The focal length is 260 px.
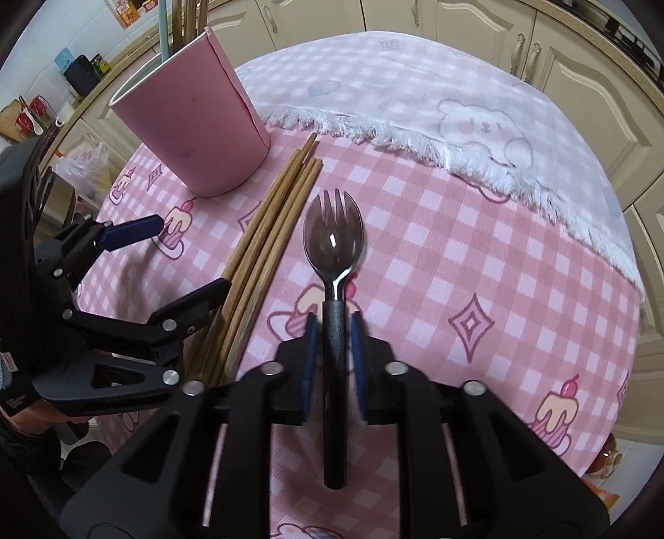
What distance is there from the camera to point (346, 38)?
23.7 cm

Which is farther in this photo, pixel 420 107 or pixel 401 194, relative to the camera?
pixel 420 107

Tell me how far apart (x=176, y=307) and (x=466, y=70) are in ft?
1.007

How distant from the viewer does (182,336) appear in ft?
0.339

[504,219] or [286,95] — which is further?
[286,95]

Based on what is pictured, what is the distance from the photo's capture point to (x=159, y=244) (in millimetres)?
177

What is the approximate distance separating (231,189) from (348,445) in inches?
7.29

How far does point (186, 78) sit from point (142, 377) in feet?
0.485

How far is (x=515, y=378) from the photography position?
0.324 feet

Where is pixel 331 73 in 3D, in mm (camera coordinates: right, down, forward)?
(-3, -181, 209)

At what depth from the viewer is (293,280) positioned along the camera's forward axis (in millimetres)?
144

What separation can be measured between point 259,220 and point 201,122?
7.4 cm

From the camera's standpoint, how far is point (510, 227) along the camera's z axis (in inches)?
5.01

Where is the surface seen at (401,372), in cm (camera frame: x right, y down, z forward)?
(2.2, 3.9, 7.7)

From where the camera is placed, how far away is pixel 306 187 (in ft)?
0.528

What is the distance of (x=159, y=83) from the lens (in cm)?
8.7

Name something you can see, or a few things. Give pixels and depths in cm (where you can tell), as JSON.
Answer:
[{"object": "white fringed bear cloth", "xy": [457, 104], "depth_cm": 16.5}, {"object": "dark spork", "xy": [334, 245], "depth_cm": 13.4}, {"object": "cup", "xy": [195, 117], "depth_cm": 11.8}, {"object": "plastic bag", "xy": [87, 166]}]

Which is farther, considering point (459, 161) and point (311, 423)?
point (459, 161)
